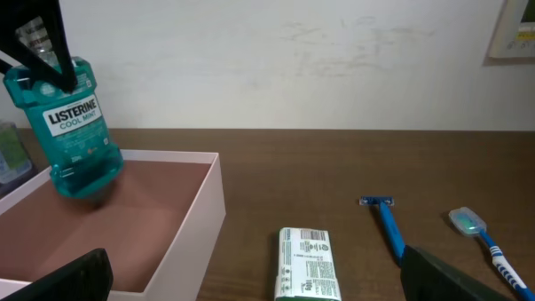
> For the toothbrush seen at 470,225, the stationary target, which direction must the green-and-white box seen at 307,289 be moved horizontally in the image?
Right
> Could you check if the toothbrush seen at 470,225 is to the left or right of the mouthwash seen at 65,115 in this image?
Right
> Compared to the toothbrush seen at 470,225, which way vertically is the green-and-white box seen at 307,289 in the image, down or up?
Down
